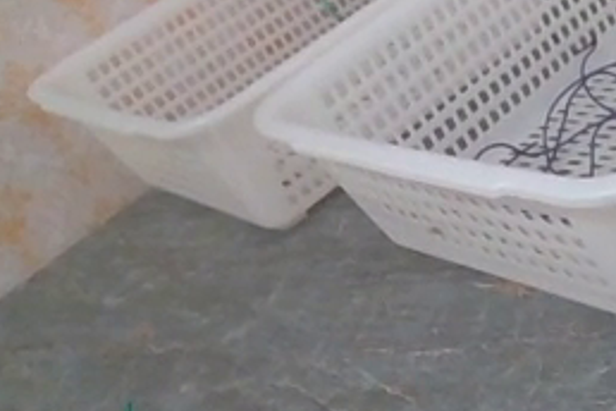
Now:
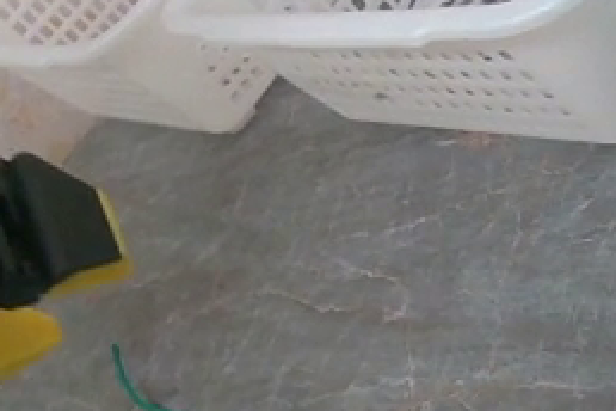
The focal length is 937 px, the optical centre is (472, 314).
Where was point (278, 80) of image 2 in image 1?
[336, 192]
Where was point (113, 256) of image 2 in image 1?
moved
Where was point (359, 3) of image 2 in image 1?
[428, 143]
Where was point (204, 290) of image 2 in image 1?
[223, 369]
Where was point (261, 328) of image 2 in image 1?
out of view
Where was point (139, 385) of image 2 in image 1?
out of view
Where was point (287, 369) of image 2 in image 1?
out of view
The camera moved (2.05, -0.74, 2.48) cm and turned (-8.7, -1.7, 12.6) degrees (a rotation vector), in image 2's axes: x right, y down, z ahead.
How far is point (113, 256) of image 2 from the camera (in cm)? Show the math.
Same point in image 1: it moved, so can't triangulate
Estimated depth ≈ 38.3 cm
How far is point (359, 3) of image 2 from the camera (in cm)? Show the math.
Same point in image 1: (428, 143)
Lens distortion: small
With the camera's turn undone = (428, 143) rotated by (8.7, 1.7, -12.6) degrees = (401, 4)
Parallax in x = 401 - 359 = 42 px
Pixels from centre = 401 - 472 = -71 px
Depth = (focal length × move right - pixels from centre × move ahead) / parallax = (937 × 2.05 - (-71) × 2.48) / 42 = (1920.85 - (-176.08)) / 42 = 2096.93 / 42 = 49.9 cm
